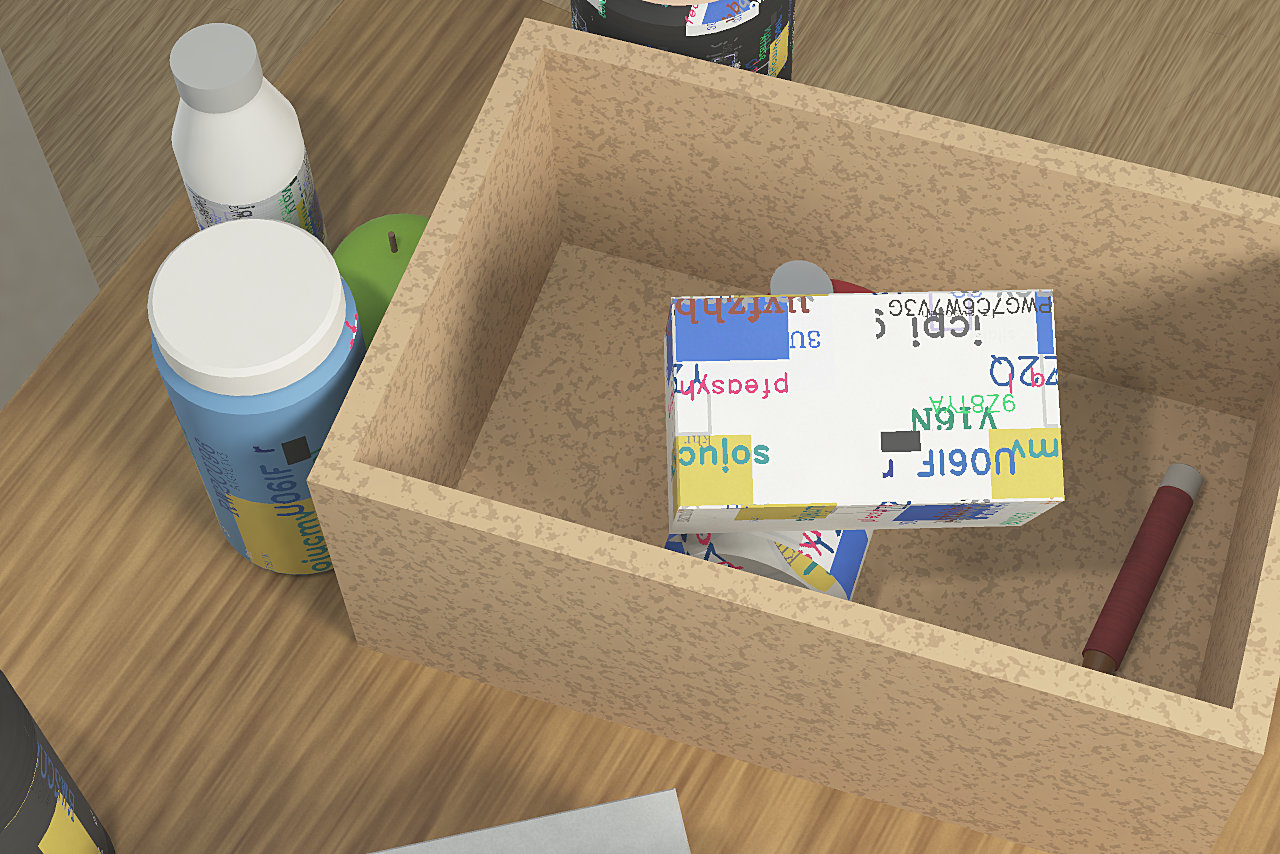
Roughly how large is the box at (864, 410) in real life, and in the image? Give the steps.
Real size ~ 12.0 cm
Endpoints: (666, 415), (1058, 406)
Apparent size = sqrt((1058 - 666)**2 + (415 - 406)**2) = 392 px
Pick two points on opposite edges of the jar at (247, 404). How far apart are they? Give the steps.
Real size ~ 6.3 cm
Endpoints: (181, 427), (358, 368)
Apparent size = sqrt((358 - 181)**2 + (427 - 368)**2) = 187 px
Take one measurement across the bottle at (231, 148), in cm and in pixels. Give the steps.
Real size ~ 4.5 cm
Endpoints: (178, 162), (300, 131)
Apparent size = sqrt((300 - 178)**2 + (162 - 131)**2) = 126 px
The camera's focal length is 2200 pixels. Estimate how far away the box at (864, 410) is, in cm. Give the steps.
Distance = focal length * real size / apparent size = 2200 * 12.0 / 392 = 67.3 cm
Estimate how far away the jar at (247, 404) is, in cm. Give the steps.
Distance = focal length * real size / apparent size = 2200 * 6.3 / 187 = 74.1 cm
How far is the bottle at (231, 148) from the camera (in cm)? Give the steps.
Distance = focal length * real size / apparent size = 2200 * 4.5 / 126 = 78.6 cm
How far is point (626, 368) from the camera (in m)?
0.847
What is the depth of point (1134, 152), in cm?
187.7
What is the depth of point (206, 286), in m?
0.707
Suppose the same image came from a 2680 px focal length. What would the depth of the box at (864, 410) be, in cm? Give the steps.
Distance = focal length * real size / apparent size = 2680 * 12.0 / 392 = 82.0 cm
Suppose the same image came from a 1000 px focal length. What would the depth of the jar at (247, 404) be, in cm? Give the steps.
Distance = focal length * real size / apparent size = 1000 * 6.3 / 187 = 33.7 cm
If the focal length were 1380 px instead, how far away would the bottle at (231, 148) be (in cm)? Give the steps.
Distance = focal length * real size / apparent size = 1380 * 4.5 / 126 = 49.3 cm
